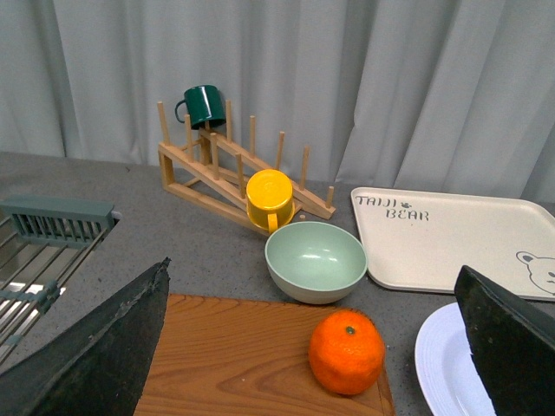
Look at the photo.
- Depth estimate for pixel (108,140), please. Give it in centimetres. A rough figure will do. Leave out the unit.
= 75
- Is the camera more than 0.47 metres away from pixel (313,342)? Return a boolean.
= false
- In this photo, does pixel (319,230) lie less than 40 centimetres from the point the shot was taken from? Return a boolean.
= false
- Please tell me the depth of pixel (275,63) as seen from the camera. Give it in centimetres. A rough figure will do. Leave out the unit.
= 64
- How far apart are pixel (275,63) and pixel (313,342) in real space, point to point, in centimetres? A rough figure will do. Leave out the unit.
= 50
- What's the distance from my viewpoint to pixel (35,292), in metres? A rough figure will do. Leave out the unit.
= 0.51
